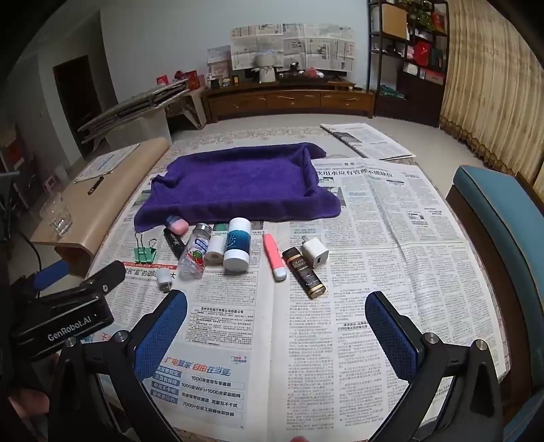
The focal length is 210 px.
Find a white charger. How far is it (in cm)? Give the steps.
Pixel: (316, 254)
Opposite edges: (302, 236), (324, 262)
Span in the image = √((324 − 302)² + (262 − 236)²) = 34 px
Real span ≈ 4.8 cm
Depth = focal length × real span / span in the image = 210 × 4.8 / 34 = 29.6 cm
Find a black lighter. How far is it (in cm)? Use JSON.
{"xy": [297, 263], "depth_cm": 28.3}
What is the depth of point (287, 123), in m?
1.786
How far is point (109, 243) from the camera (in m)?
0.349
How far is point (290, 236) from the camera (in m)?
0.329
